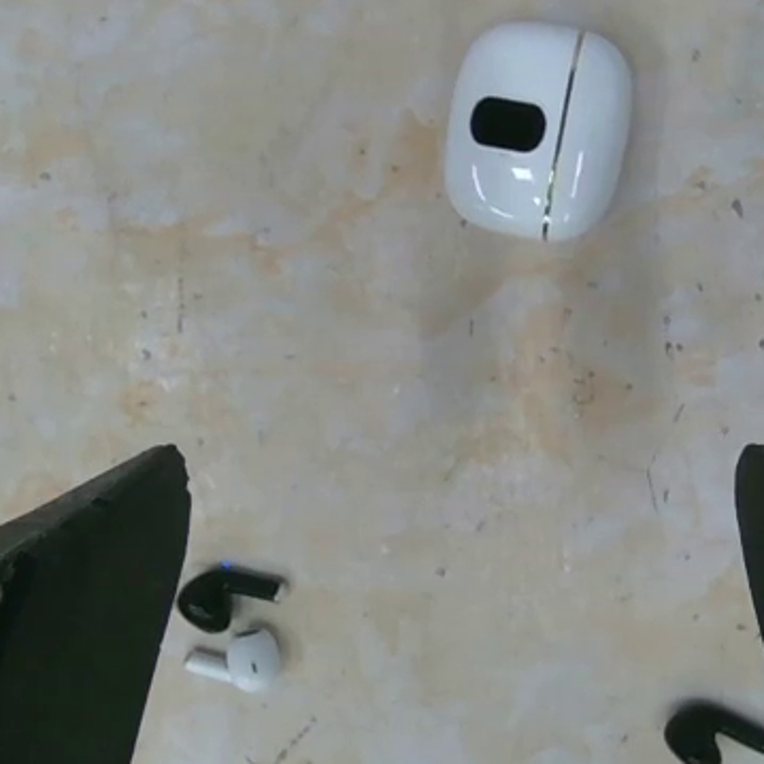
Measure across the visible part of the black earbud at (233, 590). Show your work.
Real size ≈ 2.6 cm
Edge pixels: (185, 617), (263, 574)
Size in the image = sqrt((263 - 185)^2 + (617 - 574)^2) = 89 px
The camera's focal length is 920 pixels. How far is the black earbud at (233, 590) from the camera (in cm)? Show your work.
Depth = focal length * real size / size in the image = 920 * 2.6 / 89 = 26.9 cm
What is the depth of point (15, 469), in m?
0.287
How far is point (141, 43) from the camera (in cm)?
26.3
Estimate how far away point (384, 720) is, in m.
0.278
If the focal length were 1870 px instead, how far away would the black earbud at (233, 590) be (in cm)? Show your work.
Depth = focal length * real size / size in the image = 1870 * 2.6 / 89 = 54.6 cm
